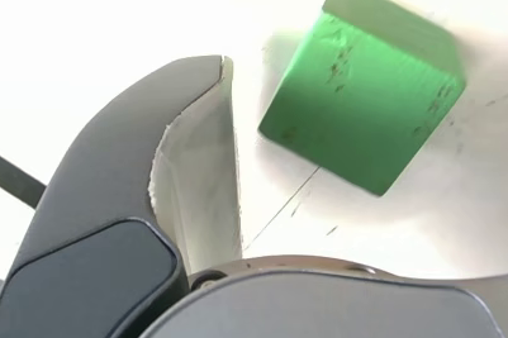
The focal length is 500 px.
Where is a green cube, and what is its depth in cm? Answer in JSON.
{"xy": [365, 87], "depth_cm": 12.3}
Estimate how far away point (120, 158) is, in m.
0.09
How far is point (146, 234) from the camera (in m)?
0.07
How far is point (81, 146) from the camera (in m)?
0.09
